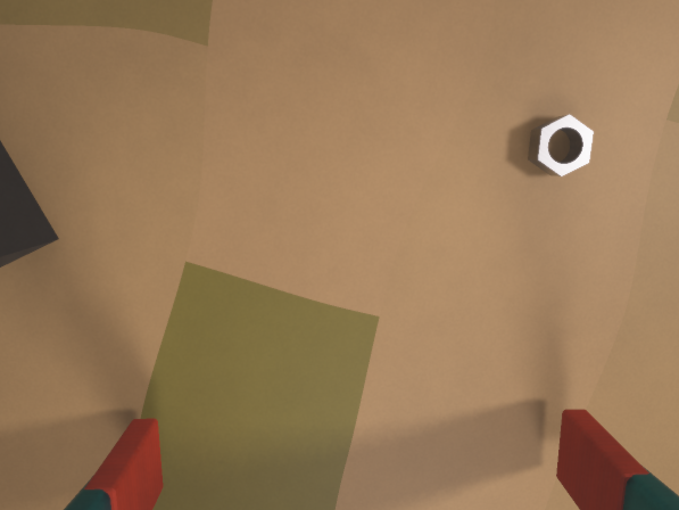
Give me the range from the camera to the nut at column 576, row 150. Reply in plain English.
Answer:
Estimated at 12.9 centimetres.
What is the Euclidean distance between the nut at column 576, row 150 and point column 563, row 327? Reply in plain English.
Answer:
About 4.8 centimetres.
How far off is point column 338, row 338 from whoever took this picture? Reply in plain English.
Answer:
The camera is 13.9 centimetres from point column 338, row 338.
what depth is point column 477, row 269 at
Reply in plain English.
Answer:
I'd estimate 13.7 centimetres.
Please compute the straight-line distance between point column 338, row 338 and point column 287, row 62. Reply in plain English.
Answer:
roughly 7.2 centimetres
